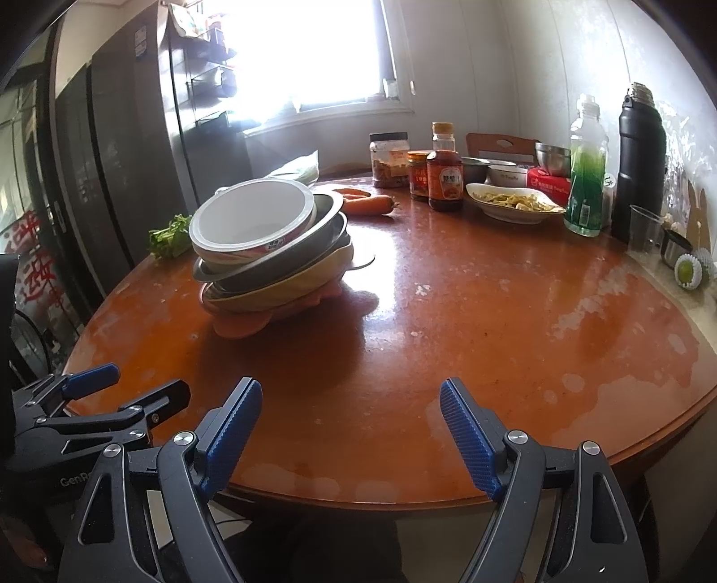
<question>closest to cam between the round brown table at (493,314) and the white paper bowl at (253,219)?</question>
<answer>The round brown table is closer.</answer>
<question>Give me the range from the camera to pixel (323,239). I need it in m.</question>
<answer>Close to 0.195 meters.</answer>
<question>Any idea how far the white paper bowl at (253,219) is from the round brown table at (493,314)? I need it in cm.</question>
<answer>~23.6 centimeters</answer>
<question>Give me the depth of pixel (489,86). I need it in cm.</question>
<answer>Roughly 100.4 centimeters.</answer>
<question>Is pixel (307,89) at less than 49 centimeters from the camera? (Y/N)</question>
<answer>N</answer>
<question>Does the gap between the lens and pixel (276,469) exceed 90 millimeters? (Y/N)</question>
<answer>Y</answer>
